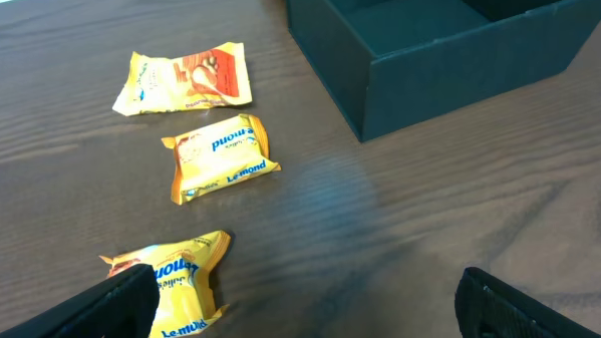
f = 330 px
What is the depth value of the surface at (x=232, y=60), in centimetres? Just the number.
28.4

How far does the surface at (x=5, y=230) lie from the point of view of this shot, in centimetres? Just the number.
24.3

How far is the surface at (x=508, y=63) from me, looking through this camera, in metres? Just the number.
0.247

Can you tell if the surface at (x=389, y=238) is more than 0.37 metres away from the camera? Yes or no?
no

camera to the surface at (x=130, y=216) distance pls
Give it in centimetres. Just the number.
24.0

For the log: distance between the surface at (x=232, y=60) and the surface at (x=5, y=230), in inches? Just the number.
8.5

